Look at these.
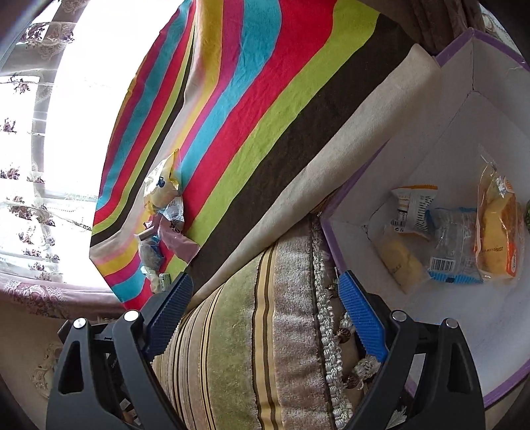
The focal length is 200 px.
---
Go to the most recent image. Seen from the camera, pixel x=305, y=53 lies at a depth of 6.2 inches.
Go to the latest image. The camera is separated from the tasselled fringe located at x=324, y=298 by 5.1 inches.
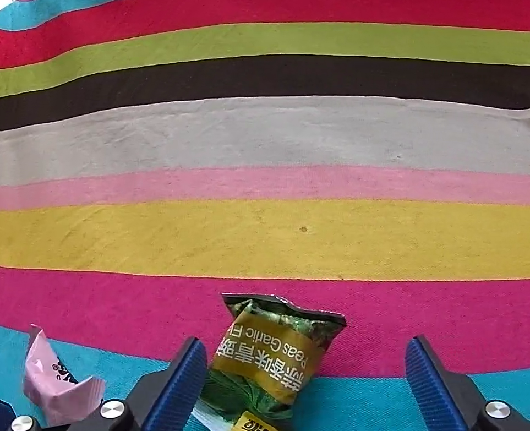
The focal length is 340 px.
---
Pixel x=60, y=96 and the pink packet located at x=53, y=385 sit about 9.9 inches from each other.
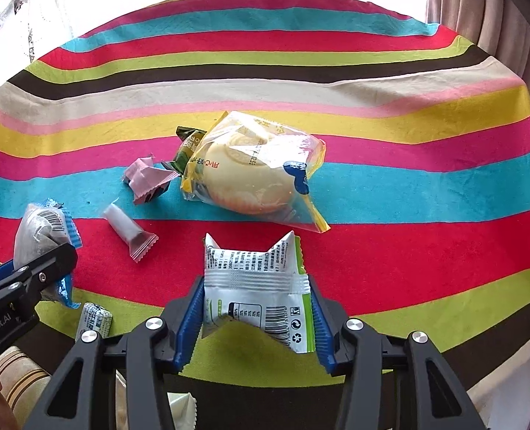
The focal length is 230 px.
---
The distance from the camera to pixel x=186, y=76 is 11.3 inches.
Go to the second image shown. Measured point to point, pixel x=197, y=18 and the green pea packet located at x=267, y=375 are 11.3 inches apart.
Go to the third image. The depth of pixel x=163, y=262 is 5.8 inches.
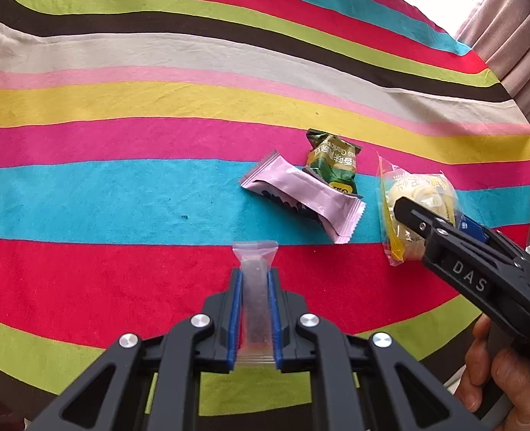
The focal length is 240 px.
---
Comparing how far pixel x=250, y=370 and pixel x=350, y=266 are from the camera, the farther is pixel x=350, y=266.
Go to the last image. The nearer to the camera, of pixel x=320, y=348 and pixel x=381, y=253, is pixel x=320, y=348.
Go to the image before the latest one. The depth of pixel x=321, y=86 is 11.1 inches.
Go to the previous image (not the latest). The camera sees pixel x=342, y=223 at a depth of 6.4 inches.
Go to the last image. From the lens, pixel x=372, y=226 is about 7.1 inches away.
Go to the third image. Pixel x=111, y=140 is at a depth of 9.0 inches.
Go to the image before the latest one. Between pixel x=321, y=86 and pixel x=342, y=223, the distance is 8.9 inches.
